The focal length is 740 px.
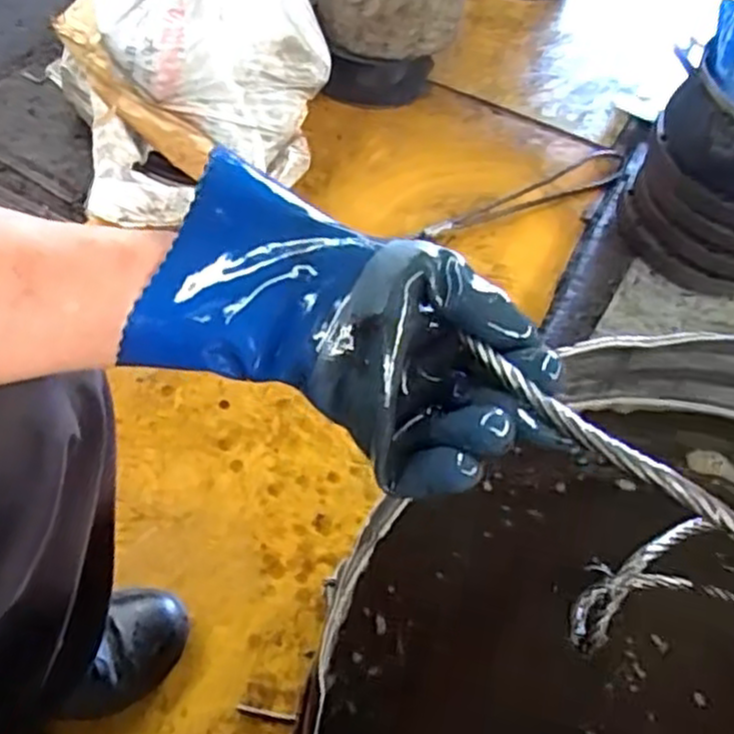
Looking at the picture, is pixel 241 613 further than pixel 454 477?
Yes

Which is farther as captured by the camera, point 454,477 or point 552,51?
point 552,51

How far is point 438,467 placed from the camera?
13.85 inches

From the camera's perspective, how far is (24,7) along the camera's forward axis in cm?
136.6

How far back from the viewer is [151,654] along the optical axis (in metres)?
0.786

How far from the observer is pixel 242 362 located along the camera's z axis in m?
0.368

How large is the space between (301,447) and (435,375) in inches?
23.92

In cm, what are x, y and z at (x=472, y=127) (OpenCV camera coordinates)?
(19.0, -45.0, 134.7)

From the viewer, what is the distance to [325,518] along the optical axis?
3.016ft

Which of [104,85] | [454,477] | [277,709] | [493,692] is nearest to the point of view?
[454,477]

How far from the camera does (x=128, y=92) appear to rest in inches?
43.39

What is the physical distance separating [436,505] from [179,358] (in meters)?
0.275

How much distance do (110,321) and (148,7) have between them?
89.7cm

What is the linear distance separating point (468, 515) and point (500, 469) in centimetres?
4.7

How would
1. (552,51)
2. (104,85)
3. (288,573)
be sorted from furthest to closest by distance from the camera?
(552,51), (104,85), (288,573)

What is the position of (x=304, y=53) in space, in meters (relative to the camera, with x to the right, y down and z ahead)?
(-0.109, -0.535, 1.192)

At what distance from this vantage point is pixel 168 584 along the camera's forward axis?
855mm

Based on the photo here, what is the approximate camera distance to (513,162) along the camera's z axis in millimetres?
1315

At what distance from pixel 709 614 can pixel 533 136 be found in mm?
1015

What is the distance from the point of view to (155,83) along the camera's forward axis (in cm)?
107.5

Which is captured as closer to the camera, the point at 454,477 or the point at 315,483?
the point at 454,477

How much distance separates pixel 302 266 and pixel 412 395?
0.278 ft

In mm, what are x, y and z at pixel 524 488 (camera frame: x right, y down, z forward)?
(117, 88, 593)
